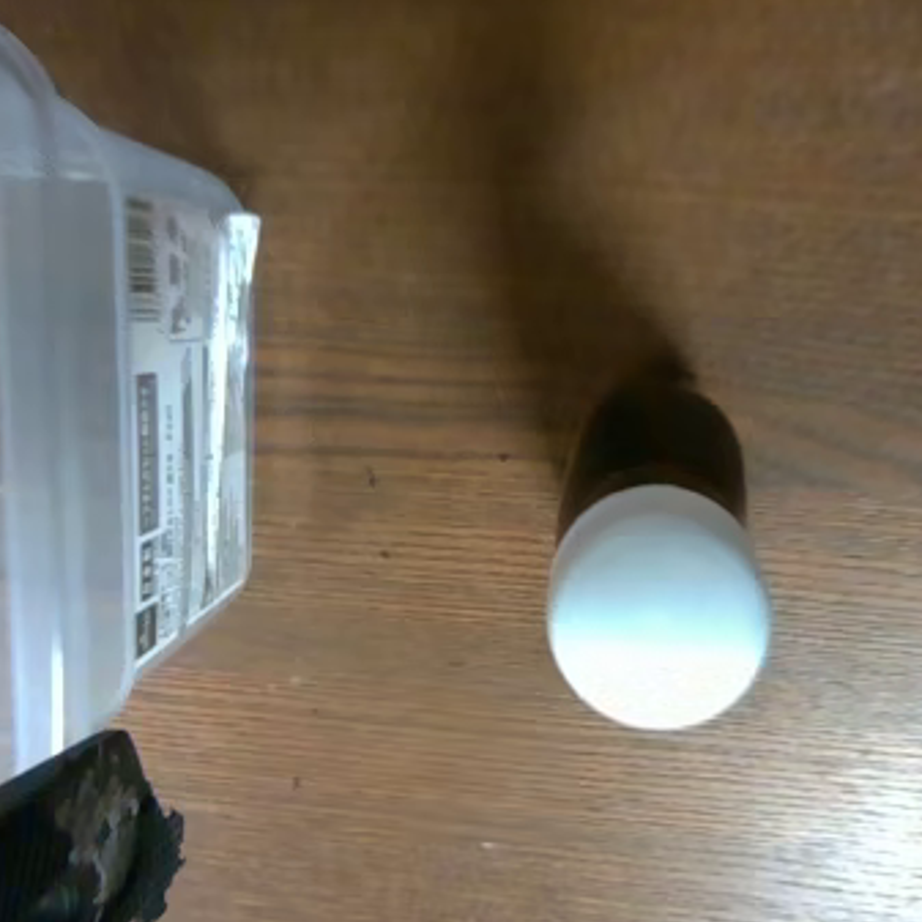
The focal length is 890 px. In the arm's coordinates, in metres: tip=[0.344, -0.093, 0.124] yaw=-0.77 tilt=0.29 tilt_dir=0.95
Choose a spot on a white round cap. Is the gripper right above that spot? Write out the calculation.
White round cap: pixel (663, 614)
Going straight down, the gripper lands at: (578, 700)
Offset right in the picture ≈ 0.010 m
Offset up in the picture ≈ 0.013 m
Picture right, in the arm's axes = (cos(yaw), sin(yaw)) = (cos(-0.77), sin(-0.77)) = (0.718, -0.696)
Picture up, in the arm's axes = (-sin(yaw), cos(yaw)) = (0.696, 0.718)
Move = offset right × picture right + offset up × picture up = 0.010 × (0.718, -0.696) + 0.013 × (0.696, 0.718) = (0.016, 0.002) m
Goal = tip + move = (0.344, -0.093) + (0.016, 0.002) = (0.360, -0.091) m
Length of the move = √(0.016² + 0.002²) = 0.016 m
Lined up (within 0.02 m)? 0.016 < 0.02, so yes
